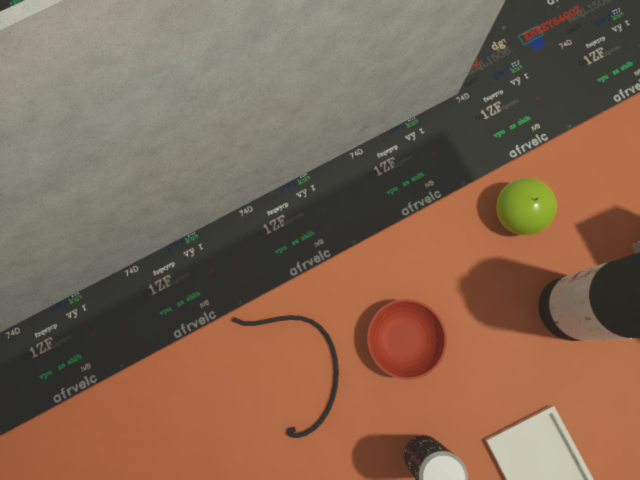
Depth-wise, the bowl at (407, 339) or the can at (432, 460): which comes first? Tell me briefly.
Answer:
Going with the can.
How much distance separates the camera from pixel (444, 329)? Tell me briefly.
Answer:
About 29.7 inches.
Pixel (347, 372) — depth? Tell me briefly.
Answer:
Maybe 30.5 inches.
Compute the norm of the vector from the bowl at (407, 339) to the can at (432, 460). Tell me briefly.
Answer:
roughly 7.3 inches
